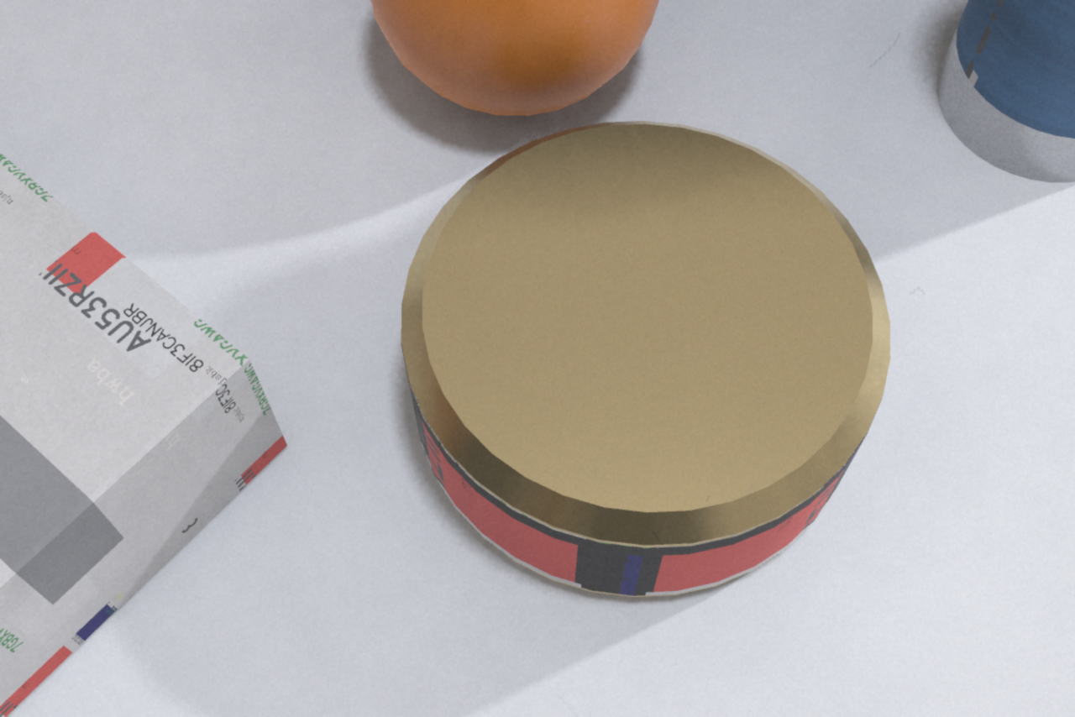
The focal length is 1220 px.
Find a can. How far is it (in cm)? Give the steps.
Position in the image: (642, 355)
Edges: (413, 403), (887, 309)
Span in pixels = sqrt((887 - 413)**2 + (403 - 309)**2) = 483 px
Physical span ~ 8.3 cm
Depth = focal length * physical span / span in pixels = 1220 * 8.3 / 483 = 21.0 cm
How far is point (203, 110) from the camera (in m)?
0.273
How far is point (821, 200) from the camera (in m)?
0.220
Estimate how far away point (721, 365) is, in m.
0.203
